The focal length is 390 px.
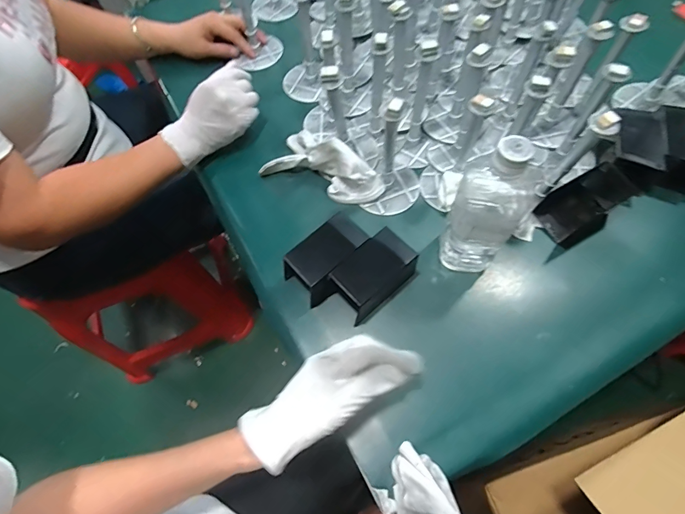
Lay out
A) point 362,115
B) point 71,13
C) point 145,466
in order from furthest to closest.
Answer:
point 71,13 → point 362,115 → point 145,466

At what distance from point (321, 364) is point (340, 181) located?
282 mm

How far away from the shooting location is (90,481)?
13.43 inches

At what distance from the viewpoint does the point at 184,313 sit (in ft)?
4.269

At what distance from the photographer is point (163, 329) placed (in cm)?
128.2

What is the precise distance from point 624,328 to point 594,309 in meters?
0.036

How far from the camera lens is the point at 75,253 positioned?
2.055ft

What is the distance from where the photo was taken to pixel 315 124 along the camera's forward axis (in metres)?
0.620

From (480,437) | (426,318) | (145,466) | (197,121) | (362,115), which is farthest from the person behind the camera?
(362,115)

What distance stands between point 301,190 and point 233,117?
14.1cm

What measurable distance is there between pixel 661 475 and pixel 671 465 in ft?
0.061

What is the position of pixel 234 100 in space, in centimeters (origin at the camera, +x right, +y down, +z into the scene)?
(-15.3, -22.1, 54.4)

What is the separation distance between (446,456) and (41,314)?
31.61 inches

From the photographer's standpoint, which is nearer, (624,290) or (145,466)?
(145,466)

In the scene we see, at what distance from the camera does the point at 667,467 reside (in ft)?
1.582

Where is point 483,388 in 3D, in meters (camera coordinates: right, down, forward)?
(0.156, 0.146, 0.428)

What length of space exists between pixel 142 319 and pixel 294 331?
0.964 meters

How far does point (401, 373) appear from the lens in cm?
37.0

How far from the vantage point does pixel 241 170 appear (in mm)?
592

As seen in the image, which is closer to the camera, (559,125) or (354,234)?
(354,234)

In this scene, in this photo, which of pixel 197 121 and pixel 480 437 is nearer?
pixel 480 437

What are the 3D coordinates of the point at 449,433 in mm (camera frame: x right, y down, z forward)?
(114, 188, 412)

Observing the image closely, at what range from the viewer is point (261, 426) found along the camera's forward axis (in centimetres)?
34.7
